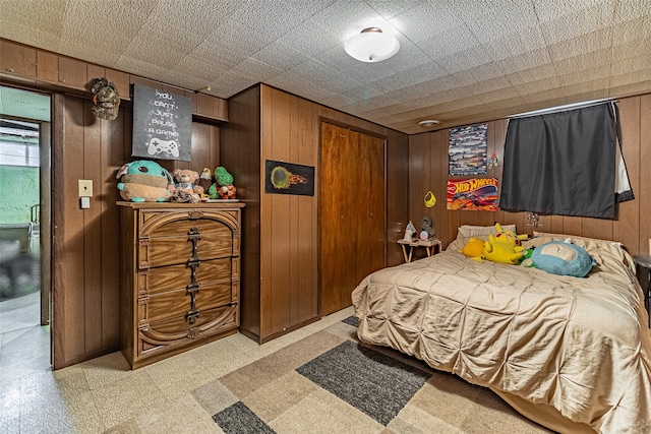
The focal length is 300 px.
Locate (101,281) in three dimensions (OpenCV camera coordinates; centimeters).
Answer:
(-177, 51, 238)

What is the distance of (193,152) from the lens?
2.85m

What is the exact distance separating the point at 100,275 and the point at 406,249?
11.3 feet

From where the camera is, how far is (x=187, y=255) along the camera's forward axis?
2.41m

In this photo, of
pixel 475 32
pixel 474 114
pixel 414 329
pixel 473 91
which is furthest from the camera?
pixel 474 114

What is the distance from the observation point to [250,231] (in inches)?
107

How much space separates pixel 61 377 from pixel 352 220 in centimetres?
279

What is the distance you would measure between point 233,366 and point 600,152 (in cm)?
385

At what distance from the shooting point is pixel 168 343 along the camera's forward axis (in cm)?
234

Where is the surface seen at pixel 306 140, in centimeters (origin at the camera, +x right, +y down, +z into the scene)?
(-19, -75, 298)

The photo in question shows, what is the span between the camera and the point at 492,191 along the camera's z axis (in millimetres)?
3646

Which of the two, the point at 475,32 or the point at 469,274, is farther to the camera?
the point at 469,274

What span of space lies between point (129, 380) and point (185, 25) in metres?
2.29

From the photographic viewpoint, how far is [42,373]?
212cm

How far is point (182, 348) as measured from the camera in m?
2.44

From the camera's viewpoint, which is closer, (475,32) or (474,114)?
(475,32)

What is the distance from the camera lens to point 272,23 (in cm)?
170

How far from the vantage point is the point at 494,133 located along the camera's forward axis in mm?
3609

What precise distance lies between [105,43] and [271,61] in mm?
1031

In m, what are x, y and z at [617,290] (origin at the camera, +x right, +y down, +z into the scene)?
(1.91, 0.48, 1.97)

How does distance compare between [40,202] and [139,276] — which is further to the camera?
[40,202]

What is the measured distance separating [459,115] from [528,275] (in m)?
1.96

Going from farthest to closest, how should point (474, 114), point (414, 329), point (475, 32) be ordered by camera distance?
point (474, 114) → point (414, 329) → point (475, 32)
